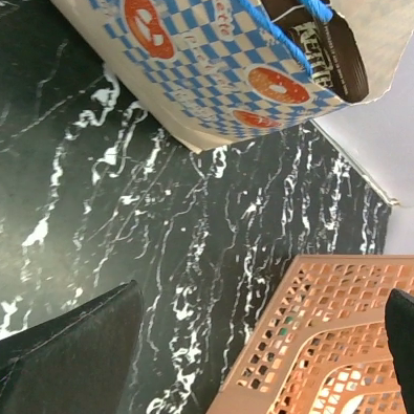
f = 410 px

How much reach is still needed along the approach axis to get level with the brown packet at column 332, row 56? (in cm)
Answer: 21.4 cm.
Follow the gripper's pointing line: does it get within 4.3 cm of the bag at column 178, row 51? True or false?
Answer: False.
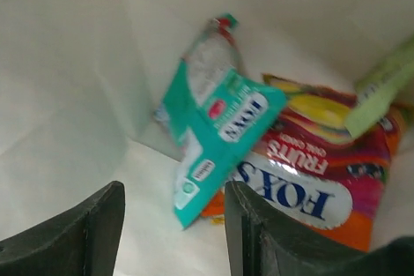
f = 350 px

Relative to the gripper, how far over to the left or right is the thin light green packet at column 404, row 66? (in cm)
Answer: Right by 14.8 cm.
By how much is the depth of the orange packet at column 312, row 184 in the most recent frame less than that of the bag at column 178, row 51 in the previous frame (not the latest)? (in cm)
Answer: 5.7 cm.
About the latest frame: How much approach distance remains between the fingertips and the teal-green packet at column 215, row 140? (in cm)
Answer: 9.0 cm.
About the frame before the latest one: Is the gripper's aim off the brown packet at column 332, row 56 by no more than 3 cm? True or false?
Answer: False.
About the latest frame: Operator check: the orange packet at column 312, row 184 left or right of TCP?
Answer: Right.
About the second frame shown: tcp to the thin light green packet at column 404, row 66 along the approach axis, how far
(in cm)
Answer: 9.9 cm.
